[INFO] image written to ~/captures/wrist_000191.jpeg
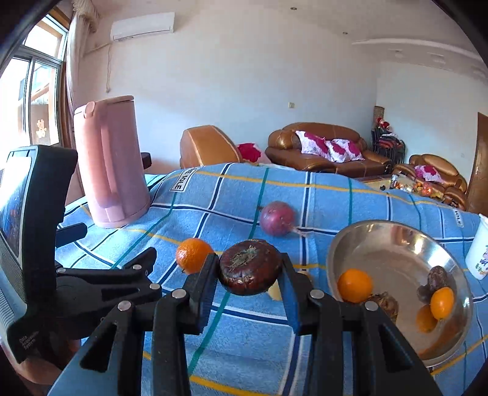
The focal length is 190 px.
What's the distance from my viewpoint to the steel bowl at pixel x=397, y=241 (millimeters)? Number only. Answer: 223
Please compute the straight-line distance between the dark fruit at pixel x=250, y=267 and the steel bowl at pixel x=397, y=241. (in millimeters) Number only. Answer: 267
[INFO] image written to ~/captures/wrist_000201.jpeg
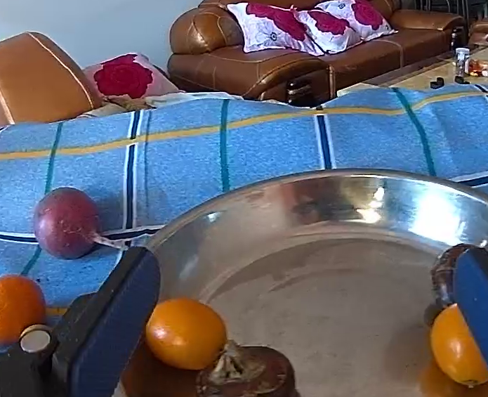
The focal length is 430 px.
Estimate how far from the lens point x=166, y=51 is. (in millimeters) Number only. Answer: 2593
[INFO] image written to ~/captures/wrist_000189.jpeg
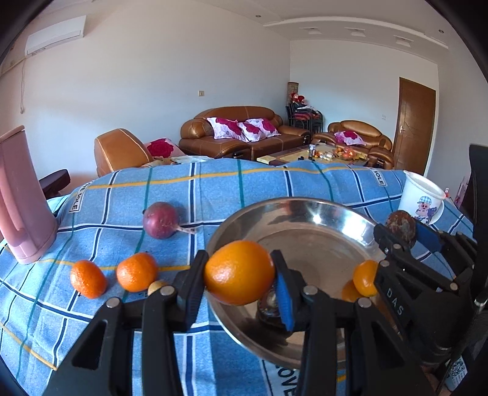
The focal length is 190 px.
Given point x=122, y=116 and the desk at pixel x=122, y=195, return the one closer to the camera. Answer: desk at pixel x=122, y=195
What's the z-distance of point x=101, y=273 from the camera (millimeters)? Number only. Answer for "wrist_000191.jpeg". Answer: 95
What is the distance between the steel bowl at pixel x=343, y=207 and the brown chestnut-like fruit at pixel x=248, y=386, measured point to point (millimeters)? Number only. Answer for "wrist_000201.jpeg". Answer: 156
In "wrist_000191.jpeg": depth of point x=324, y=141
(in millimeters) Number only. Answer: 2268
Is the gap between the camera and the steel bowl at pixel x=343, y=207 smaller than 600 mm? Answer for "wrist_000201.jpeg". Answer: yes
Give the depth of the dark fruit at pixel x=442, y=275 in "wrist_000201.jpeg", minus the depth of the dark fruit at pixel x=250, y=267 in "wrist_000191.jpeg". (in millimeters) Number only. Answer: 109
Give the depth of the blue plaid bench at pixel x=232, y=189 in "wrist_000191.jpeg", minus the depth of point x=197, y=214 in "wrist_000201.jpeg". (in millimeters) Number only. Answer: 54
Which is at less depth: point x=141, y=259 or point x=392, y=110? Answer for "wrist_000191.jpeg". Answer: point x=141, y=259
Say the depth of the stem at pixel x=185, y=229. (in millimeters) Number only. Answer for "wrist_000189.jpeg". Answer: 245
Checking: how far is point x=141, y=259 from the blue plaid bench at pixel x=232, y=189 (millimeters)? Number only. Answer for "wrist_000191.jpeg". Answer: 219
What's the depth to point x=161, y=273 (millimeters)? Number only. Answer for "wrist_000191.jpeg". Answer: 202
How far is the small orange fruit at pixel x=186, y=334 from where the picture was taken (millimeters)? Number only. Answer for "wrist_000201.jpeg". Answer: 198
